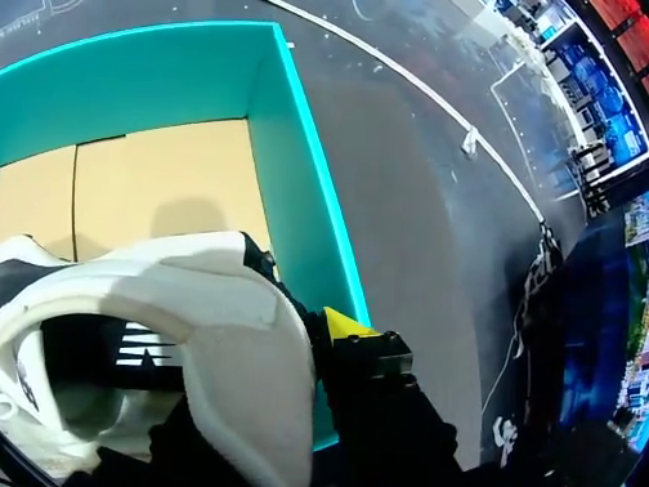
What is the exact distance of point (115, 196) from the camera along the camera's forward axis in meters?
0.214

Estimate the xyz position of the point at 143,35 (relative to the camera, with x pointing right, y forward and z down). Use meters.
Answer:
(-0.135, 0.126, -0.153)

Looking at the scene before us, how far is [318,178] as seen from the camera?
154mm

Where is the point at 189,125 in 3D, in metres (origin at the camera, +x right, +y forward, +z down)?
(-0.149, 0.257, -0.129)

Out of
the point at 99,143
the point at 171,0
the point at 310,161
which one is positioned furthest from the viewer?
the point at 171,0

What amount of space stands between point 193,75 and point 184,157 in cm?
9.0

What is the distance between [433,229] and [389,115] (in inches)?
7.44

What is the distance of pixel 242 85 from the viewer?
0.229 metres

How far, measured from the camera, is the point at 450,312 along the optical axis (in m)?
0.360

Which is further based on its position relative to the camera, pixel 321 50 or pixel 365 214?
pixel 321 50

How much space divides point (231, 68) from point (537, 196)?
0.934 metres

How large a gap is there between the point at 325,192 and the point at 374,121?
0.274 metres

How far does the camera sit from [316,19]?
1.258ft

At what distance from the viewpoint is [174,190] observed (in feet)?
0.794

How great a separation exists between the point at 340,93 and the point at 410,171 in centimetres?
15.5

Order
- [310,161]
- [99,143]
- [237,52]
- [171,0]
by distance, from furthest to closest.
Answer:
1. [171,0]
2. [99,143]
3. [237,52]
4. [310,161]

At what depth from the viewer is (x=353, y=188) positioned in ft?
1.087

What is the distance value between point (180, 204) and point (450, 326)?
1.243ft

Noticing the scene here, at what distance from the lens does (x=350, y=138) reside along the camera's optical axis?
346mm

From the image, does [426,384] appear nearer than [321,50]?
Yes

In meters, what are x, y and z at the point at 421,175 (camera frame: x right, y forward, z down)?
(0.148, 0.386, -0.099)

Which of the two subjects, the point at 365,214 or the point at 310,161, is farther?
the point at 365,214

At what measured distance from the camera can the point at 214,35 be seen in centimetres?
15.7
